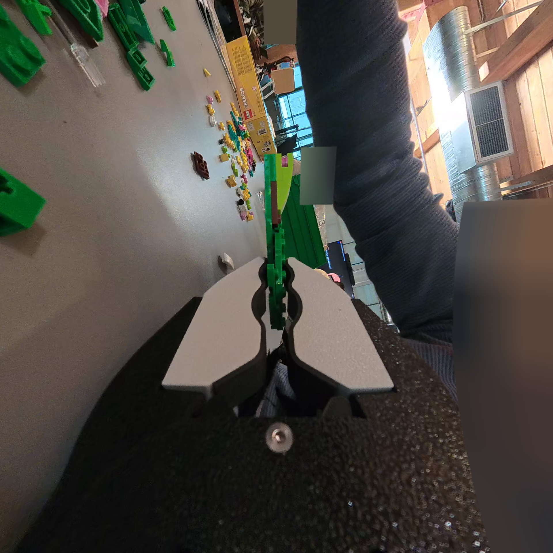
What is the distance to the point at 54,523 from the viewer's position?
0.135 feet

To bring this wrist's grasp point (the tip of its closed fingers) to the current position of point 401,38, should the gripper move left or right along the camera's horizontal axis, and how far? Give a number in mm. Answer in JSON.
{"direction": "right", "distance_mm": 120}

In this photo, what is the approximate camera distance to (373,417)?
0.056 metres

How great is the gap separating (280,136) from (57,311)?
5.380 meters

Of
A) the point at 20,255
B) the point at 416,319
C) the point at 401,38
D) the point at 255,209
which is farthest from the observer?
the point at 255,209

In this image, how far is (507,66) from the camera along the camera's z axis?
2.371 meters

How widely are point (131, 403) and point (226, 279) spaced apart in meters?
0.057

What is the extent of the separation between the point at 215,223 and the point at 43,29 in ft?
0.440

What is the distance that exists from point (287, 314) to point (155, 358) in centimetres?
35.3

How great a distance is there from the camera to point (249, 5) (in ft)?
7.289

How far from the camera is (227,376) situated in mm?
65

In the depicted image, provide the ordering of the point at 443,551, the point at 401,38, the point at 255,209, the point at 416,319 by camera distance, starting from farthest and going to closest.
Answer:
1. the point at 255,209
2. the point at 416,319
3. the point at 401,38
4. the point at 443,551

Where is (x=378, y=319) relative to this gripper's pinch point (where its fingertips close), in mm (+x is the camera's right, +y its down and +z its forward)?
(37, 25, -59)

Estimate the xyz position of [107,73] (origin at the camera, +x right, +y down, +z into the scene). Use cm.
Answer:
(-7.8, -9.4, 10.7)

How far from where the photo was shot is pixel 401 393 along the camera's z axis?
62mm

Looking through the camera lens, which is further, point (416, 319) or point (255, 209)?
point (255, 209)

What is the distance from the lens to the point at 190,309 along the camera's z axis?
0.288ft

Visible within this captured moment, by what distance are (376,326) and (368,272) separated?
29.7 cm

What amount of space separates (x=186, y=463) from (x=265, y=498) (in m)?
0.016

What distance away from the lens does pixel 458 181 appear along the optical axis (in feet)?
8.321

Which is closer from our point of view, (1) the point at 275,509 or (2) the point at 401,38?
(1) the point at 275,509

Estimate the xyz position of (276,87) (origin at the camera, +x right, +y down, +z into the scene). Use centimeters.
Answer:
(-0.5, -205.8, 253.3)

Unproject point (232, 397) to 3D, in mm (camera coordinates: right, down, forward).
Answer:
(-13, 36, 68)

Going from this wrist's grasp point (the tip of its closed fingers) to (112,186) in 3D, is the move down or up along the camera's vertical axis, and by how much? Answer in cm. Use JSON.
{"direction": "up", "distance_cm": 2.7}

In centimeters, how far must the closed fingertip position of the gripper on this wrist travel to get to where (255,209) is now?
31.5

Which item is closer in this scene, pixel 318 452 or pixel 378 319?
pixel 318 452

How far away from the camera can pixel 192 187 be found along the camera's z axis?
171mm
